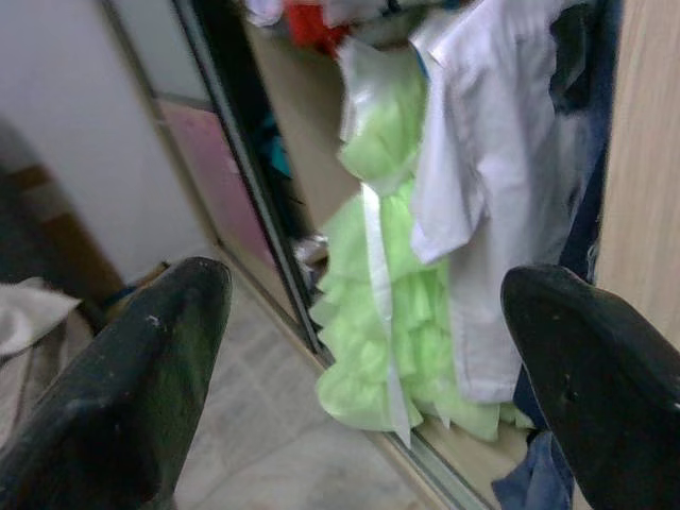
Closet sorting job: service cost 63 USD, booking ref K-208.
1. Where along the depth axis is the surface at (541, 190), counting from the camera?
44.9 cm
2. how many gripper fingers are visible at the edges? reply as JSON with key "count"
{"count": 2}
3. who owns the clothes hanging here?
I can't tell who owns them from a photo.
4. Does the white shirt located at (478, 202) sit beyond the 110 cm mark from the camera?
no
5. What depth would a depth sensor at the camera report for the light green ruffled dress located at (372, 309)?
67.4 cm
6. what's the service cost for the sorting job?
The service cost is 63 USD.
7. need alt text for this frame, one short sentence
A light green ruffled dress and white clothing hang in an open wardrobe, seen between two dark gripper fingers.
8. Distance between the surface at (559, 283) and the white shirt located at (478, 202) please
38.5 cm
